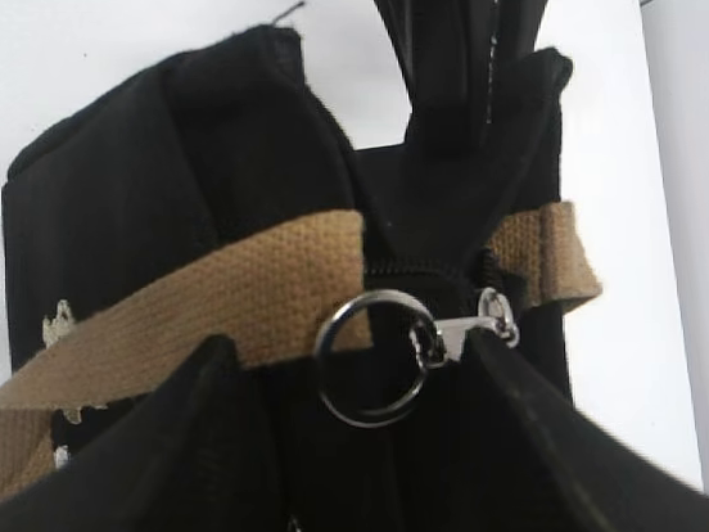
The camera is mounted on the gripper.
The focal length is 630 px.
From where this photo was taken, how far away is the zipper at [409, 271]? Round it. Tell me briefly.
12 cm from the camera.
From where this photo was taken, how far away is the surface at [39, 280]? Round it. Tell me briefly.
21 cm from the camera.
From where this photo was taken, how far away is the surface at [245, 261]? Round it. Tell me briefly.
12 cm from the camera.
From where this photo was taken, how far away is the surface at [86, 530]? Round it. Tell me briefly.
6 cm from the camera.
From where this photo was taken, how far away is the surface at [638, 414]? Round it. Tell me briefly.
42 cm from the camera.
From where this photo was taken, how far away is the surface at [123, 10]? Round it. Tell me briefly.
29 cm from the camera.
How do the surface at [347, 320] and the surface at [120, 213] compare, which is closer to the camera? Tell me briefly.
Should be the surface at [347, 320].
